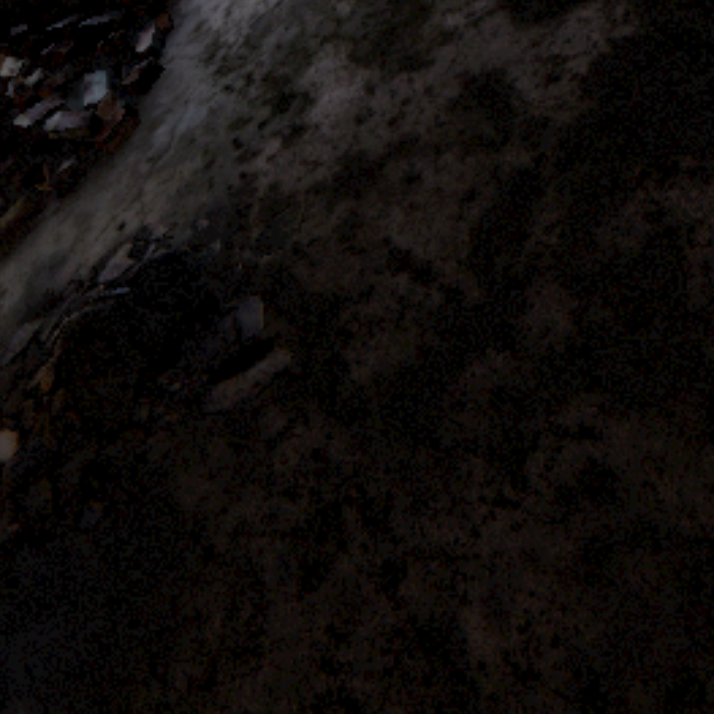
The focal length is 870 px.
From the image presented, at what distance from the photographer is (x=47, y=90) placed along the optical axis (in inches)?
171

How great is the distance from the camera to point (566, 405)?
1.80 m

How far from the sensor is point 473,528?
69.4 inches

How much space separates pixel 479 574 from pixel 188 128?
2659 mm

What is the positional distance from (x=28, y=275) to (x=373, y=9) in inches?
75.1

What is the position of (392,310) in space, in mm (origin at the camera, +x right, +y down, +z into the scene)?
(82, -129, 2266)

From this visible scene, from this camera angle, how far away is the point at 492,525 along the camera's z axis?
1741mm

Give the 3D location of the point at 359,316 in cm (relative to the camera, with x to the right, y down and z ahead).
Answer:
(0, -12, 233)

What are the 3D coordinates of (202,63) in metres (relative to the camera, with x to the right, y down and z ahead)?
(-0.76, -1.44, 4.09)

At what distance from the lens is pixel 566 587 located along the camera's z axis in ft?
5.21

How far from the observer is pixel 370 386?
7.06 feet

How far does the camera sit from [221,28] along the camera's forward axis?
4.22 meters

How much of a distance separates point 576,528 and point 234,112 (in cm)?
250

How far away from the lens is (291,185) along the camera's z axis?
2927mm

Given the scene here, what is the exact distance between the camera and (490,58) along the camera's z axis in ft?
8.78
